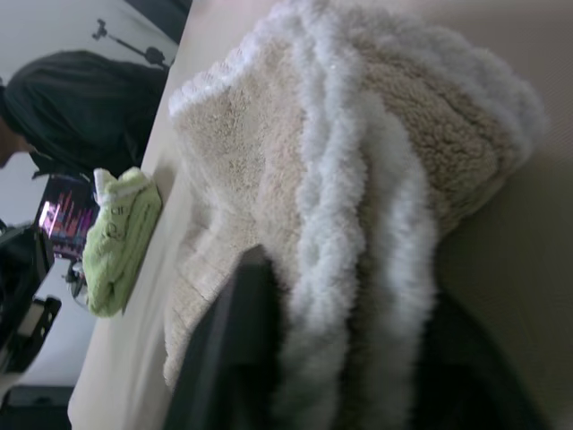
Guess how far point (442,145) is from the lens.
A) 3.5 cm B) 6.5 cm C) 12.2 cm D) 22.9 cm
B
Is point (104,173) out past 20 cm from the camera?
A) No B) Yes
B
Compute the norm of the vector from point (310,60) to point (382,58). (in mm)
14 mm
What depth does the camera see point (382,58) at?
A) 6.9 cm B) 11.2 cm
A
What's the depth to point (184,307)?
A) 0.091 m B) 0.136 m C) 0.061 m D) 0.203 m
B
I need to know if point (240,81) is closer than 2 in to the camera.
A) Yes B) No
B
